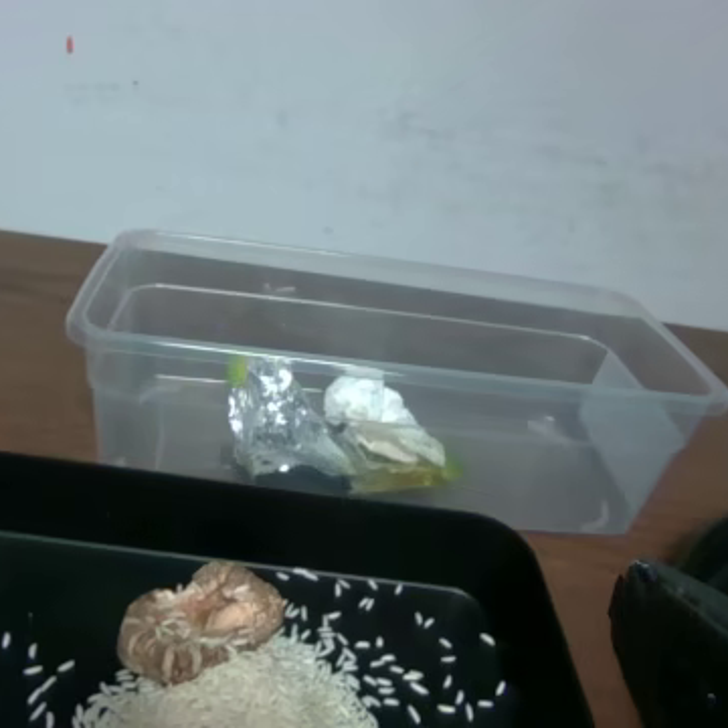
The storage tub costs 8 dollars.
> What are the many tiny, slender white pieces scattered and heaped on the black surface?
Grains of rice
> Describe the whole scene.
A clear plastic container holding crumpled, shiny wrapping and a white wad sits on a brown wooden surface against a pale wall. In front of it is a black tray with a heap of white grains and a brown, wrinkled mushroom-like item. Part of a dark object, probably the gripper, shows at the right edge.
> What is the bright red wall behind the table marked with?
The wall isn't bright red; it's a pale whitish-grey, with a small reddish mark and some faint smudges.
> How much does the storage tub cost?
The storage tub costs 8 dollars.
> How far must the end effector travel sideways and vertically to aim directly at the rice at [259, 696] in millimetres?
left by 17, down by 146
